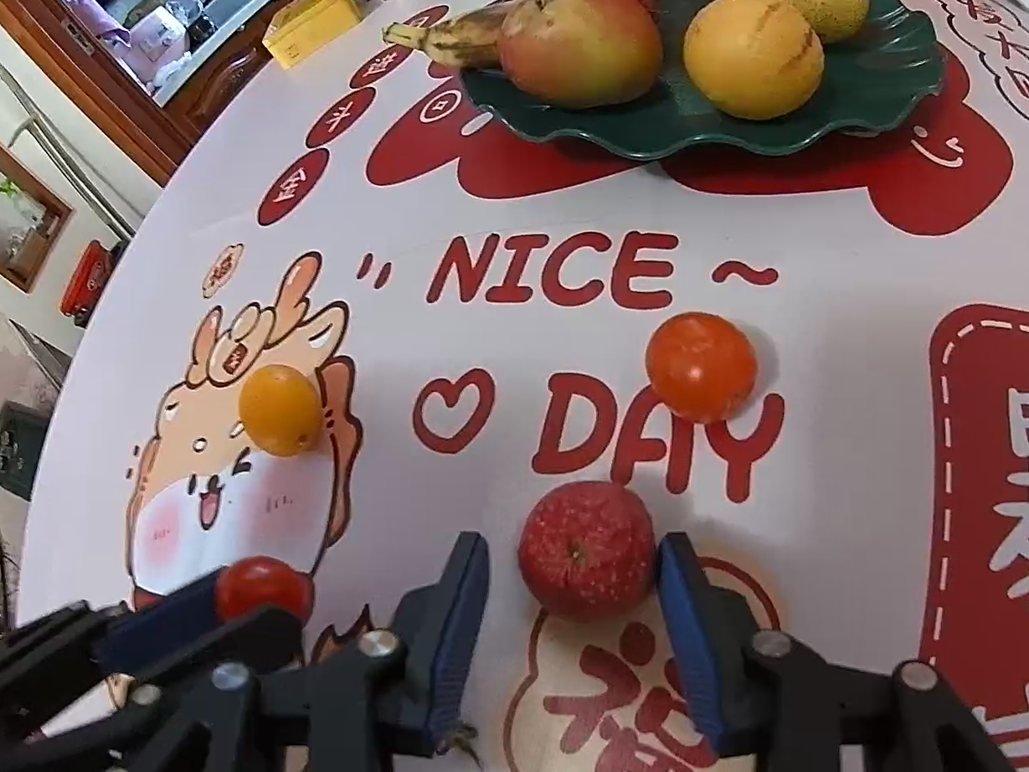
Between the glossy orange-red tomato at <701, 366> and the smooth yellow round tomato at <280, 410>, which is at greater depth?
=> the smooth yellow round tomato
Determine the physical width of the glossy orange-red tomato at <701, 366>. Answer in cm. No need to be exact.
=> 3cm
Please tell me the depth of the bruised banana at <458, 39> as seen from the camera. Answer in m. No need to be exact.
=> 0.19m
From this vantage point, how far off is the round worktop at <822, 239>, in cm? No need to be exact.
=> 15cm
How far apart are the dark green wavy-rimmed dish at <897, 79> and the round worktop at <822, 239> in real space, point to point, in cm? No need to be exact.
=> 10cm
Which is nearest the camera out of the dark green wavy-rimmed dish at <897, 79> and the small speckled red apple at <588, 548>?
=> the small speckled red apple
